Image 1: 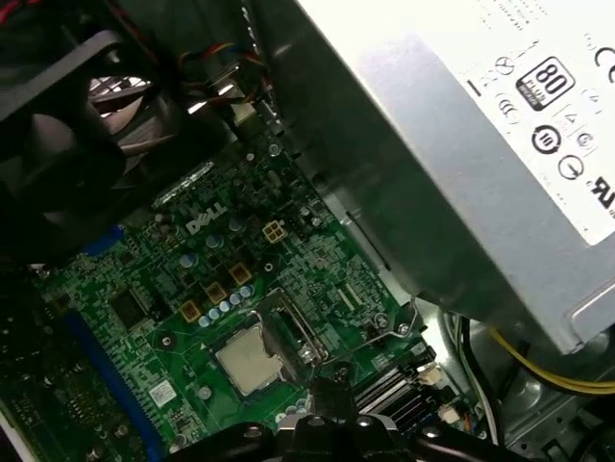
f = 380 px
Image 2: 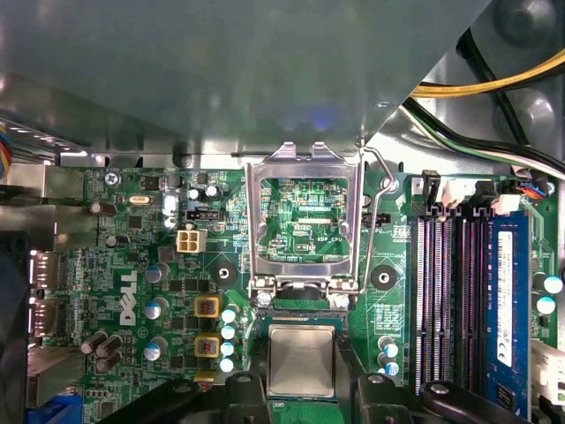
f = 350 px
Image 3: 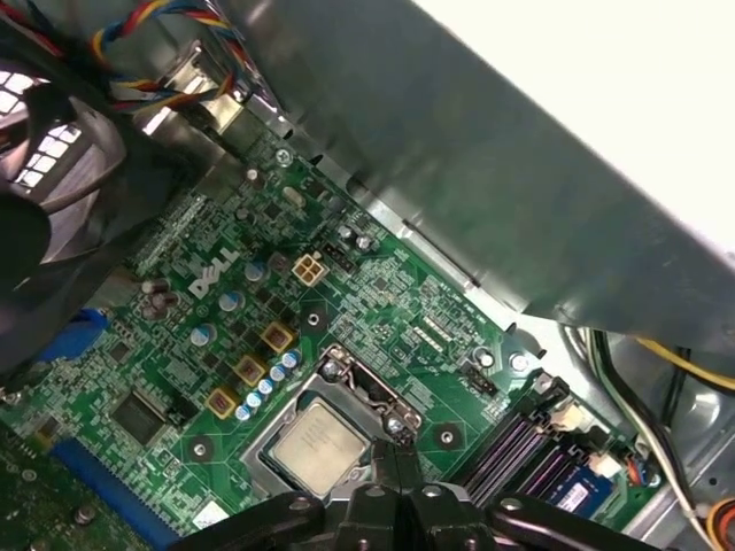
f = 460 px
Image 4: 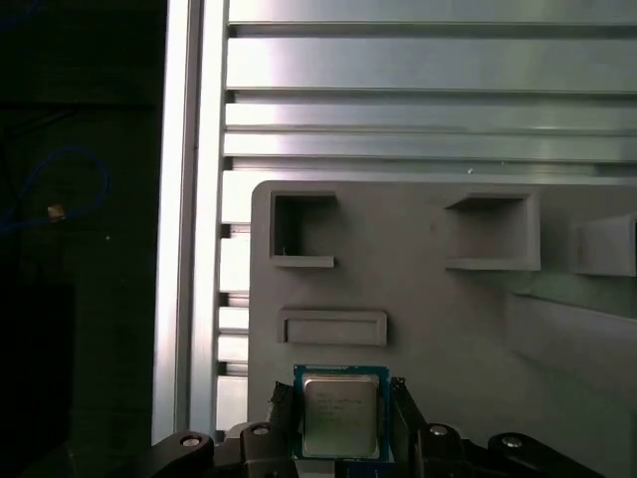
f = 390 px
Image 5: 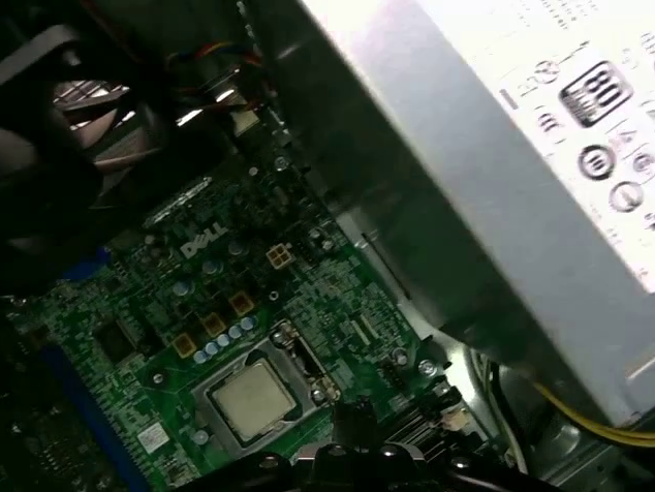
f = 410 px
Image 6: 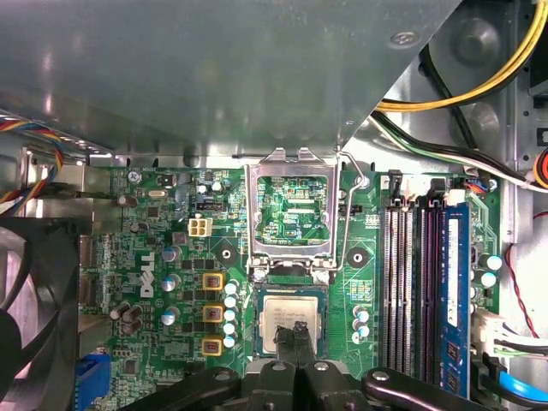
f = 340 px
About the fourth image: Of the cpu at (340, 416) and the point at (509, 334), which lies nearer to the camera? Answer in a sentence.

The cpu at (340, 416) sits closer.

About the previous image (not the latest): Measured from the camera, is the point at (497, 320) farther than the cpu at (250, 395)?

No

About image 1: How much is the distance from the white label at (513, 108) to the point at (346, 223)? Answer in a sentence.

I get 15.1 centimeters.

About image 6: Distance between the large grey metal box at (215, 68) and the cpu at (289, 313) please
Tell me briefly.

Looks like 14.0 centimeters.

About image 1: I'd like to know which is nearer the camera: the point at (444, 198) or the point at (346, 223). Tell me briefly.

The point at (444, 198), by the look of it.

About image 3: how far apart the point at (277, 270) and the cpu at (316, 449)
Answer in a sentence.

The distance is about 7.7 centimeters.

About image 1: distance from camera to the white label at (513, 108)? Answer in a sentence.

It's 8.6 centimeters away.

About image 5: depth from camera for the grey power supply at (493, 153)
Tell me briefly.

7.6 centimeters, roughly.

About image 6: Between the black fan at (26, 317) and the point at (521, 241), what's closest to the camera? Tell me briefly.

the black fan at (26, 317)

